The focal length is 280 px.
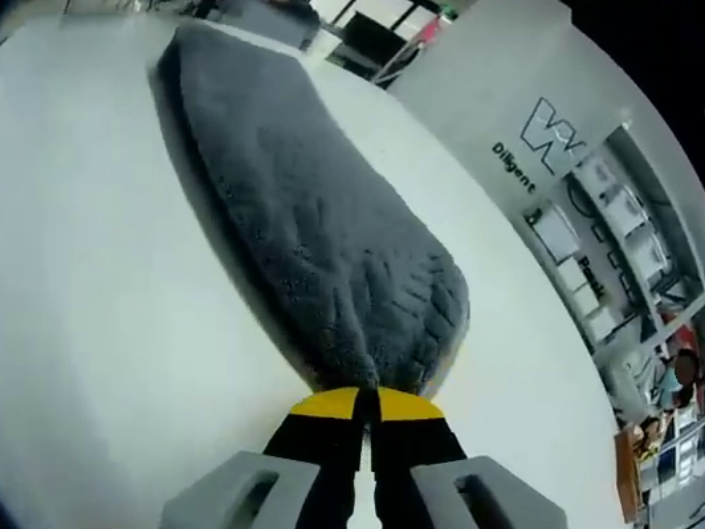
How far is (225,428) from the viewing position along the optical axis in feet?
0.313

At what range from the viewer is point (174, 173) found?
6.30 inches

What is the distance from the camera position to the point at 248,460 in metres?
0.056

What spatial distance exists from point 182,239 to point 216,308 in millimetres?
47

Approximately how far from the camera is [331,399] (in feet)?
0.320

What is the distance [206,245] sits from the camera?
147 mm

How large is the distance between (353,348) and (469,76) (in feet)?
8.229

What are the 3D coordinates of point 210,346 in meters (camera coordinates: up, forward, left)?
(-0.038, 0.115, 0.066)

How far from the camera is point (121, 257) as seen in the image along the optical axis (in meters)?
0.107

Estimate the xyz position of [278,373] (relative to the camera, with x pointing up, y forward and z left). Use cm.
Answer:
(-5.4, 13.0, 3.7)

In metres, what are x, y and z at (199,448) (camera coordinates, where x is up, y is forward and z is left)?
(-0.074, 0.082, 0.062)

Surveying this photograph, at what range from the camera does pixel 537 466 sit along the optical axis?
0.215 metres

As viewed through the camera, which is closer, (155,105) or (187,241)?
(187,241)

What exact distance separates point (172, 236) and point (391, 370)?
0.451ft

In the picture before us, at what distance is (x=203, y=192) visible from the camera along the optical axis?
0.553 feet

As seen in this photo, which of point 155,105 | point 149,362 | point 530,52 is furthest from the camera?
point 530,52

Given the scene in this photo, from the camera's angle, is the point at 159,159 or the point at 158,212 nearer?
the point at 158,212

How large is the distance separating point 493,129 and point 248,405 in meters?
2.391

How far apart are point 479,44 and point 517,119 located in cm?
78.4

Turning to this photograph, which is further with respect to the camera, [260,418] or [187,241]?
[187,241]

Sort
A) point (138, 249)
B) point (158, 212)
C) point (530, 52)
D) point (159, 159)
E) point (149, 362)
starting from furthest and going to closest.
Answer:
1. point (530, 52)
2. point (159, 159)
3. point (158, 212)
4. point (138, 249)
5. point (149, 362)

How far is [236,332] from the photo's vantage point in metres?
0.129

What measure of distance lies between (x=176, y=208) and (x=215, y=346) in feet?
0.295
